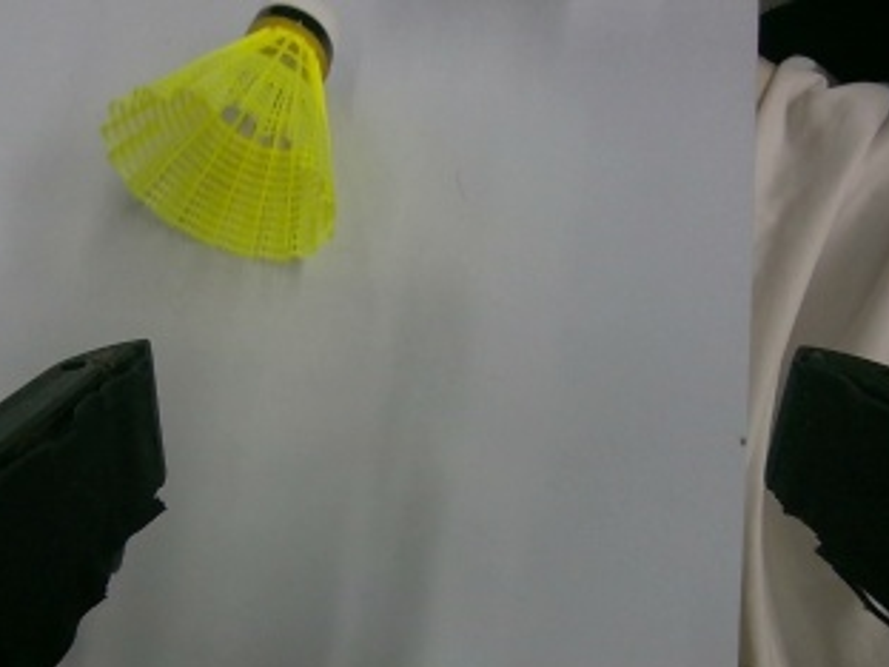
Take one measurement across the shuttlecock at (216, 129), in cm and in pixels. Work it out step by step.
True span: about 6.1 cm
Edge pixels: (101, 127), (329, 131)
Span in pixels = sqrt((329 - 101)^2 + (131 - 127)^2) = 228 px
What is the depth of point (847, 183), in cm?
24.3
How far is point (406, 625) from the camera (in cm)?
18.4
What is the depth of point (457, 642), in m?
0.18
